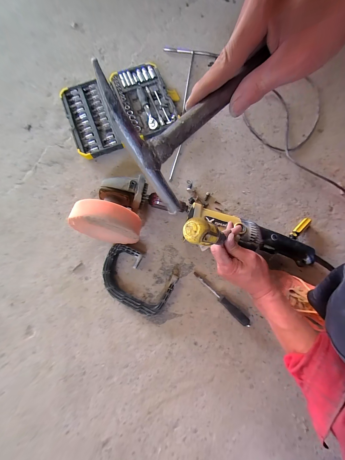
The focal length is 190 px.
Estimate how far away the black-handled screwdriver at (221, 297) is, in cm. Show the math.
Edge pixels: (194, 271), (250, 326)
Physical size parallel to the image plane ≈ 19.0 cm
Apparent size = √((250 - 194)² + (326 - 271)²) = 78 px
Depth = focal length × physical size / apparent size = 190 × 19.0 / 78 = 46.3 cm
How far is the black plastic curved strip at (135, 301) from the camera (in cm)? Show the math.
Edge pixels: (104, 261), (168, 298)
Physical size parallel to the image plane ≈ 18.1 cm
Apparent size = √((168 - 104)² + (298 - 261)²) = 74 px
Depth = focal length × physical size / apparent size = 190 × 18.1 / 74 = 46.5 cm
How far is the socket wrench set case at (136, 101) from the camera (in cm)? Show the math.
Edge pixels: (70, 127), (177, 93)
Physical size parallel to the image plane ≈ 32.8 cm
Apparent size = √((177 - 70)² + (127 - 93)²) = 112 px
Depth = focal length × physical size / apparent size = 190 × 32.8 / 112 = 55.6 cm
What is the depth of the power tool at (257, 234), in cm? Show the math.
Edge pixels: (187, 220), (313, 264)
Physical size parallel to the image plane ≈ 32.9 cm
Apparent size = √((313 - 187)² + (264 - 220)²) = 133 px
Depth = focal length × physical size / apparent size = 190 × 32.9 / 133 = 47.0 cm
